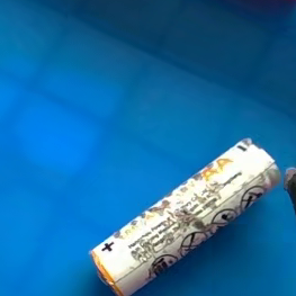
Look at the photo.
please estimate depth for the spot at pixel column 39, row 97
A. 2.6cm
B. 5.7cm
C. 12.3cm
C.
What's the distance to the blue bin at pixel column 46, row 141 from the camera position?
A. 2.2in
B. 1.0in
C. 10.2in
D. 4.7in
D.
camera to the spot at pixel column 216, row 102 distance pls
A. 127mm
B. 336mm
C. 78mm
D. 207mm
A.
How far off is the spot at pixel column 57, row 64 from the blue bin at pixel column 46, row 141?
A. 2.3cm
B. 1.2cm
A.
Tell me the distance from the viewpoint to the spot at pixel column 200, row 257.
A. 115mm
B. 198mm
A.
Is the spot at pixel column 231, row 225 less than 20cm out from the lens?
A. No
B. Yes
B.
